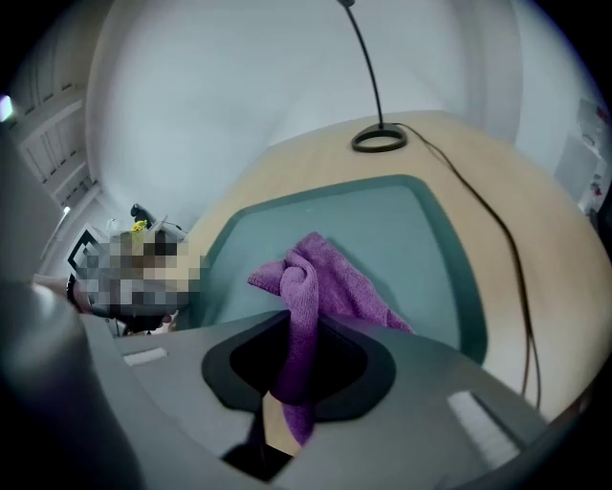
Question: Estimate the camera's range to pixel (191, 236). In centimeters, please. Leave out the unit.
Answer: 33.6

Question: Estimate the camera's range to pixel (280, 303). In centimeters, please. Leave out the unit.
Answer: 13.4

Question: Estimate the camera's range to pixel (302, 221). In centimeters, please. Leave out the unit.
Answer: 20.0

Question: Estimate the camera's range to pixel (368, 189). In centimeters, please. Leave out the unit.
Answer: 19.3

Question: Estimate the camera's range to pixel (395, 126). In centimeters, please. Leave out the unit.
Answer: 30.1

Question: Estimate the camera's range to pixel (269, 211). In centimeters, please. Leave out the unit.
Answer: 25.4

